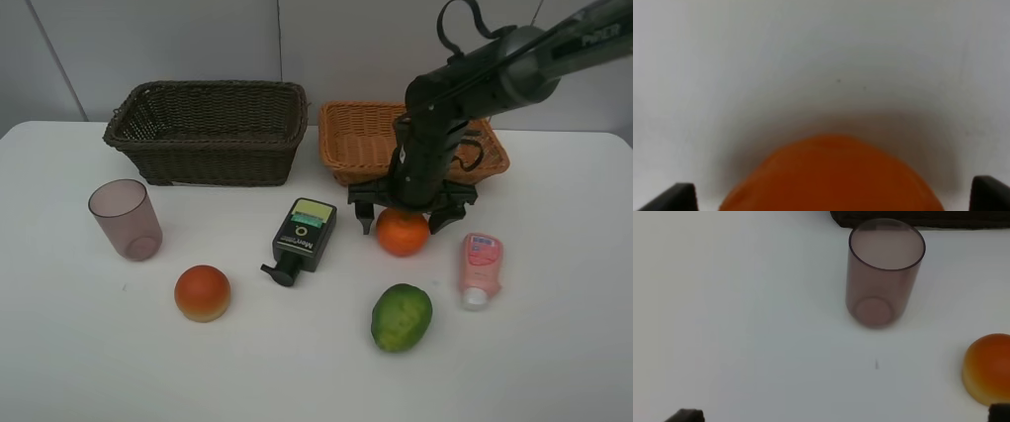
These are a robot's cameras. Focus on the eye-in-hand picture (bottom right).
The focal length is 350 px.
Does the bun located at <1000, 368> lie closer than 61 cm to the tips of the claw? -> yep
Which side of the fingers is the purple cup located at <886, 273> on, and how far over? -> 5.0 cm to the right
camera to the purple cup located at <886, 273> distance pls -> around 32.2 cm
